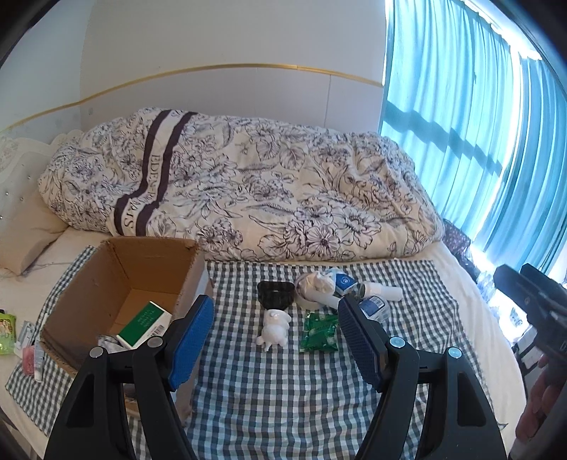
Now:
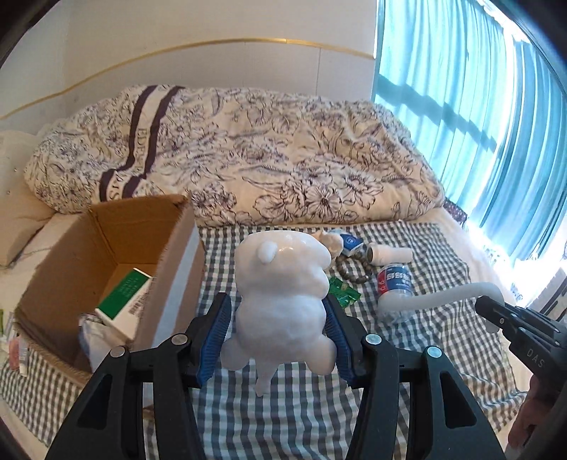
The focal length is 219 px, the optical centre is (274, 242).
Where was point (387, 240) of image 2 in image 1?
[380, 279]
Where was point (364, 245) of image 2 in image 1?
[358, 284]
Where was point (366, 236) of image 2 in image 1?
[361, 275]
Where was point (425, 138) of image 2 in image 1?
[431, 165]
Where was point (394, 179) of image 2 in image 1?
[393, 218]
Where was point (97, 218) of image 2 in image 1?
[114, 249]
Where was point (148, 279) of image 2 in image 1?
[163, 312]
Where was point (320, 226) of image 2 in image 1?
[318, 264]
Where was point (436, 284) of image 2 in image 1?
[424, 322]
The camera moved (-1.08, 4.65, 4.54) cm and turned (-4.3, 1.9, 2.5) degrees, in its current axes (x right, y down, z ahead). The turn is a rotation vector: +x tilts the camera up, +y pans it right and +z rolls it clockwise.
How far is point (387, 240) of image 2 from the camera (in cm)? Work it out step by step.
Match in image 1: (380, 279)
Lens distortion: too large to triangulate
Depth ≈ 45.3 cm
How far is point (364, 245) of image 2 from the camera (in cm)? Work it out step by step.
Match in image 1: (358, 284)
Lens distortion: too large to triangulate
Depth ≈ 45.4 cm
